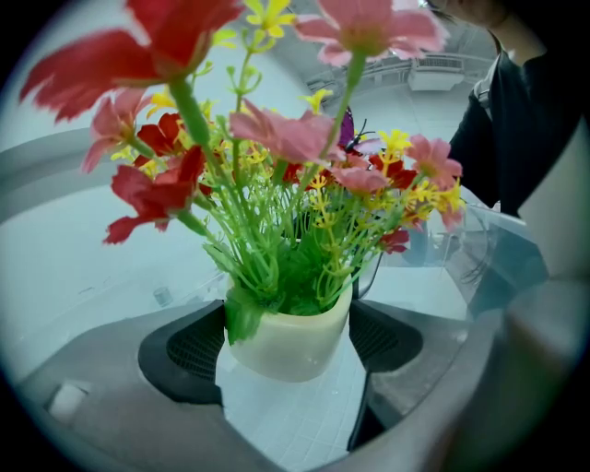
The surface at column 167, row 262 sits 47 centimetres from the camera.
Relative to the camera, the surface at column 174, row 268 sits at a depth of 49 centimetres.
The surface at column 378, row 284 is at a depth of 43 centimetres.
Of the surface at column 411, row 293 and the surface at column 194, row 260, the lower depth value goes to the surface at column 411, row 293.
